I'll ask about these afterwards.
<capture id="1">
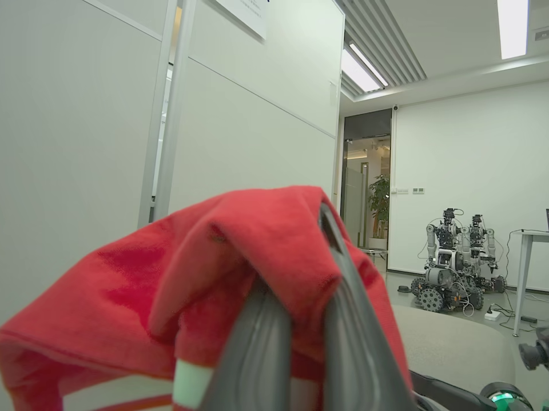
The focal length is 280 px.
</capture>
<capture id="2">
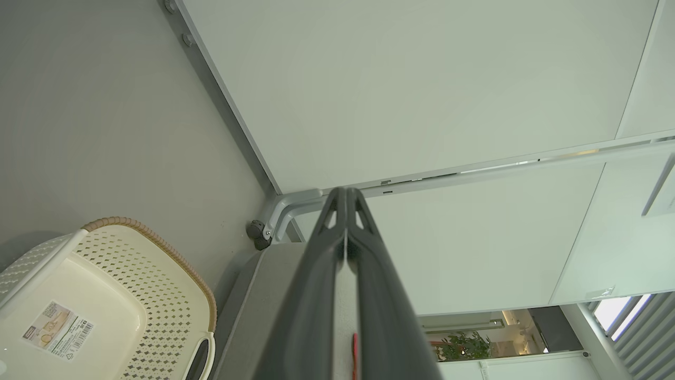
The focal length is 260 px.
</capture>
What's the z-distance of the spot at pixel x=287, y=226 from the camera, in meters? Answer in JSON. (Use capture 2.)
{"estimate_m": 1.06}
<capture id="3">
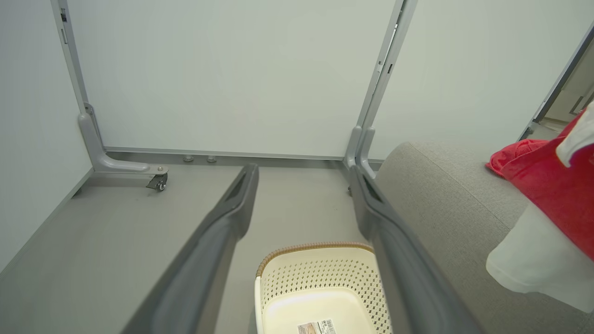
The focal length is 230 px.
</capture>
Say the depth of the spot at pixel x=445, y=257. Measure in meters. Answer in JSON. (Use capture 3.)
{"estimate_m": 0.47}
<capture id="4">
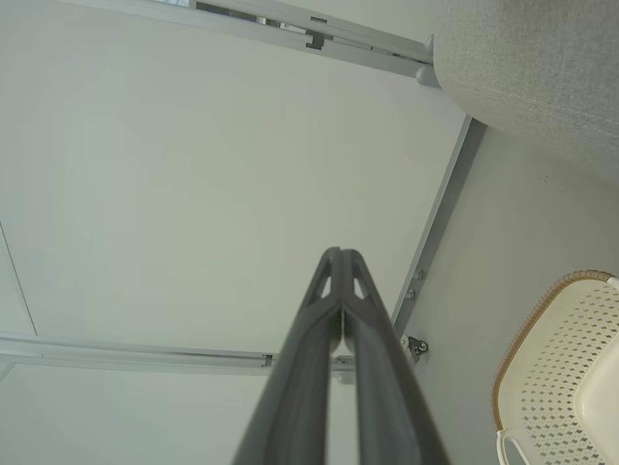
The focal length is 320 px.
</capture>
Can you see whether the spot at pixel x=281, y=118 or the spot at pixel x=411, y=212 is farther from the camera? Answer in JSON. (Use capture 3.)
{"estimate": "spot at pixel x=281, y=118"}
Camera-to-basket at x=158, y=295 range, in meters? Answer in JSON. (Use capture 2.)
{"estimate_m": 0.48}
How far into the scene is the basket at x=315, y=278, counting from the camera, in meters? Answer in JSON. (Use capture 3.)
{"estimate_m": 0.55}
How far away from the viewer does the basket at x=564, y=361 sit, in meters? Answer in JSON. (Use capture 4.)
{"estimate_m": 0.44}
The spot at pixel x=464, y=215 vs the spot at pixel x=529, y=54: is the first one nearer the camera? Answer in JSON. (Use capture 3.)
{"estimate": true}
